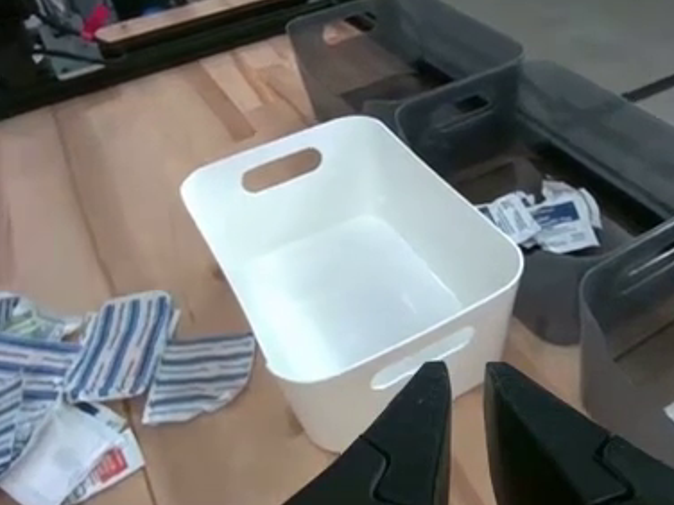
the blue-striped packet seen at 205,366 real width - 5.8 cm
